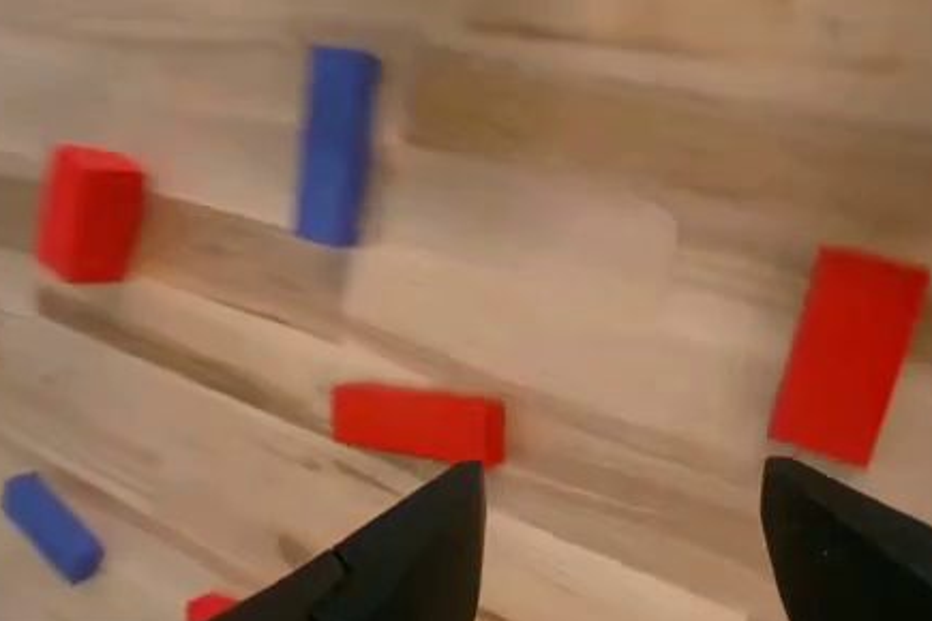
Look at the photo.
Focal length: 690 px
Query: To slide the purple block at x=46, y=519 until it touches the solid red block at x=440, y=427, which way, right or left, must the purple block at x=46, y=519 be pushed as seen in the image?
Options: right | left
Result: right
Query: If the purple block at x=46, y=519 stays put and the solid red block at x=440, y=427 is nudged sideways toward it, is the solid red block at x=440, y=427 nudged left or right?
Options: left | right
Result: left
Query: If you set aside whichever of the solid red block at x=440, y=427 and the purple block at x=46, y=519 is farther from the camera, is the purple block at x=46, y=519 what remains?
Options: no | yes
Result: no
